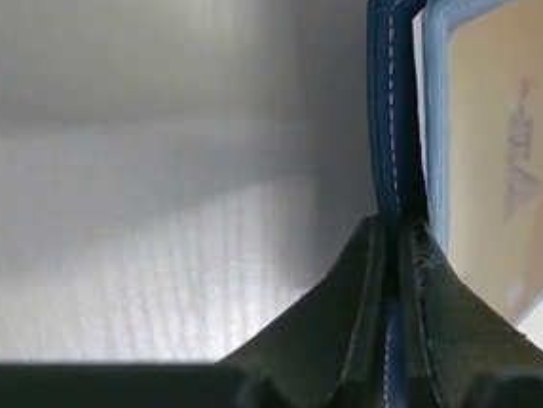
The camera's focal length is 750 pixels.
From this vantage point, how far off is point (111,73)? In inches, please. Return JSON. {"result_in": 5.7}
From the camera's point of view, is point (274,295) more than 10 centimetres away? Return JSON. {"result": true}
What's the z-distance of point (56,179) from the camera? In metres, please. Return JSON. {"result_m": 0.151}
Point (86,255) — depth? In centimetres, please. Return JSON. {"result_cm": 16.0}
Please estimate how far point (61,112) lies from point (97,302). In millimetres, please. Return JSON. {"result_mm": 44}
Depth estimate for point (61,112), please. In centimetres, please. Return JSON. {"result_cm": 14.5}
